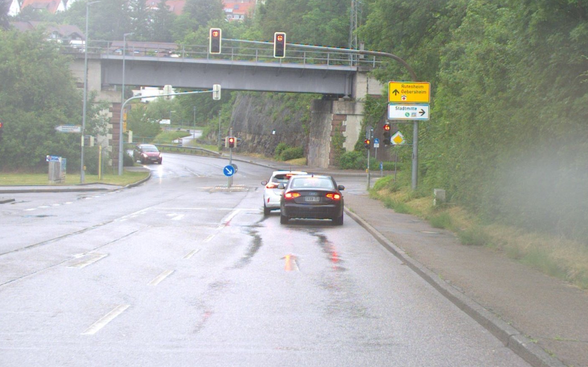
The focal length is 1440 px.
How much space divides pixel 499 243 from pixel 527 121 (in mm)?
2862

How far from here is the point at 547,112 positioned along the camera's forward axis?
30.6 metres

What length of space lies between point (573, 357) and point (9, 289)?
29.1 ft

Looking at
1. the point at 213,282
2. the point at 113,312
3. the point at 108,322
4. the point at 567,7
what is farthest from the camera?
the point at 567,7

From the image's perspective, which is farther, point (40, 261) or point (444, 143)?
point (444, 143)

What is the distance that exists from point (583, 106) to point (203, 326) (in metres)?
14.7

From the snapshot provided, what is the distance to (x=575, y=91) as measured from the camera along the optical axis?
27853 mm

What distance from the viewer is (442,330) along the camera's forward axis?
46.6 ft

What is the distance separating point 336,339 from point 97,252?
44.6ft

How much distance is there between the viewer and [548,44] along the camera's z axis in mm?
28248

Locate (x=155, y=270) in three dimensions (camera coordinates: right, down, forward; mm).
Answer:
(-2123, 1326, 22173)

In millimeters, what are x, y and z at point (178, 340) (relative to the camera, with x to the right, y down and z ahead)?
(-1038, 1405, 13007)

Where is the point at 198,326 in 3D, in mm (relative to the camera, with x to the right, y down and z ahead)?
(-944, 1397, 14235)

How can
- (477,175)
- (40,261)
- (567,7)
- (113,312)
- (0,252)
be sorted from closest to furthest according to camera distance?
(113,312) → (40,261) → (0,252) → (567,7) → (477,175)

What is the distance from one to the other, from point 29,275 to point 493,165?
20772 mm

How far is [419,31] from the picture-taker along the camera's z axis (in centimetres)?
6729

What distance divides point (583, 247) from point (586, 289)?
6156mm

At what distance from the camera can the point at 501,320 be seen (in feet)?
46.6

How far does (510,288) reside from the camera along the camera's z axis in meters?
19.5

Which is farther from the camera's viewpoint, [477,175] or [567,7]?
[477,175]

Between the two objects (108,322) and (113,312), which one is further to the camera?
(113,312)

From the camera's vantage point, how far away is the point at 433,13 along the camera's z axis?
215ft

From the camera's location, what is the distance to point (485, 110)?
3997cm
